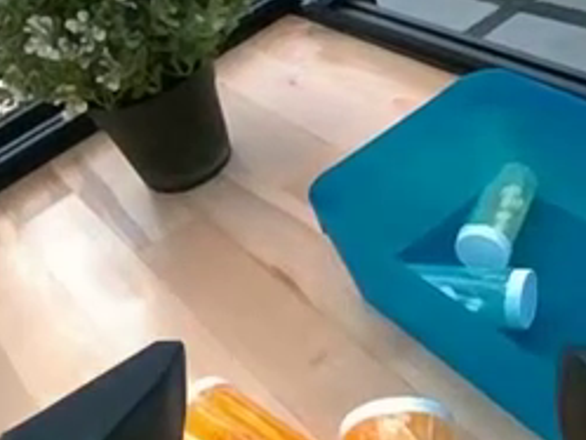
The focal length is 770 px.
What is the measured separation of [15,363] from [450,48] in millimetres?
338

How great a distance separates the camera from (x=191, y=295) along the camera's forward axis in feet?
1.415

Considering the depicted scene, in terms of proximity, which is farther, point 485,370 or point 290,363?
point 290,363

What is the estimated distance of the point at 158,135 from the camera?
0.472 metres

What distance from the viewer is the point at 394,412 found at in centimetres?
28.2

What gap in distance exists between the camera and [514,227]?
1.240 ft

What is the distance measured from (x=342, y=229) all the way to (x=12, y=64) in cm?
20.6

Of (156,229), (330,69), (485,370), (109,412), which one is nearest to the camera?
(109,412)

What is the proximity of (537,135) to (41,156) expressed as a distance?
38.3 cm

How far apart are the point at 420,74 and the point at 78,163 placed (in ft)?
0.865

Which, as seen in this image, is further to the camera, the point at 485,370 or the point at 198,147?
the point at 198,147

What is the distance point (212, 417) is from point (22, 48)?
230 millimetres

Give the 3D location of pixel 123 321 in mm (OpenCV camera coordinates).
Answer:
(-96, 58, 432)

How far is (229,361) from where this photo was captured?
0.386m

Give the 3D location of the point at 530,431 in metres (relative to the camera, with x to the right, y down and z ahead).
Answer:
(0.098, 0.087, 0.305)

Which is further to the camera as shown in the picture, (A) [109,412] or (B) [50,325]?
(B) [50,325]

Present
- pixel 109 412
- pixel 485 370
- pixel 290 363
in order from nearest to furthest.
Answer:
1. pixel 109 412
2. pixel 485 370
3. pixel 290 363

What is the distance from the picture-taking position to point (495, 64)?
1.563ft

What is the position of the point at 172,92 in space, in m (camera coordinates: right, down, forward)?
(-0.071, -0.075, 0.451)

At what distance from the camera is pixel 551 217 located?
391 millimetres

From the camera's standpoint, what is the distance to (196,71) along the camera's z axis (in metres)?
0.450

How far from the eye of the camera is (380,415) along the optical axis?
0.283 m

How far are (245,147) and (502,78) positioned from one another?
0.202 m
